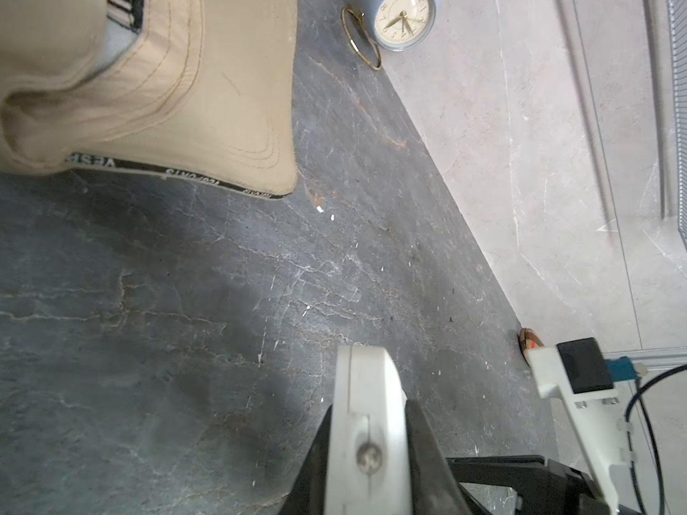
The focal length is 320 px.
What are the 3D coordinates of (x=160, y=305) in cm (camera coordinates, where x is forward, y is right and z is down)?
(15.2, -8.0, 1.9)

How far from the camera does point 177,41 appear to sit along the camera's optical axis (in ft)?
0.536

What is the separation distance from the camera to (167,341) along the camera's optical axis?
15.1 centimetres

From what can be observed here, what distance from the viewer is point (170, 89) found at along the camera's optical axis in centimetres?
15.1

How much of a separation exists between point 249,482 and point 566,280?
708mm

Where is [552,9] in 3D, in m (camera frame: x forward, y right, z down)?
(0.343, 0.250, -0.277)

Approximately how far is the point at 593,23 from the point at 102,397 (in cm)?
53.9

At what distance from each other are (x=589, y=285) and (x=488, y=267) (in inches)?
9.43

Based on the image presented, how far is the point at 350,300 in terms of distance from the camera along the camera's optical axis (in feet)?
0.833

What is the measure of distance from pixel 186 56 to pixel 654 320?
3.111ft

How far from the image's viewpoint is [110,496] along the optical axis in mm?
126

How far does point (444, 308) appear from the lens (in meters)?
0.395

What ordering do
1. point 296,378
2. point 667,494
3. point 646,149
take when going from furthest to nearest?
point 667,494, point 646,149, point 296,378

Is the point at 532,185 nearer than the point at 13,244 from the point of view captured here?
No

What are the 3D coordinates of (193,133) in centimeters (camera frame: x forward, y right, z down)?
(14.5, -6.5, -5.1)

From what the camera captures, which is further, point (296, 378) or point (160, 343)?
point (296, 378)

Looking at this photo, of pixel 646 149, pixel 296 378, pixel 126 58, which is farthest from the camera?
pixel 646 149

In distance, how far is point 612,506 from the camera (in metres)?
0.166

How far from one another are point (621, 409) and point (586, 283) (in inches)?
21.80

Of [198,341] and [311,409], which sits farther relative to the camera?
[311,409]

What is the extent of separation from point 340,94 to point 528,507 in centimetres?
33.4

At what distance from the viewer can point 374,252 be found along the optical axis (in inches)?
11.70

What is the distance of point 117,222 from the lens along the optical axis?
146mm
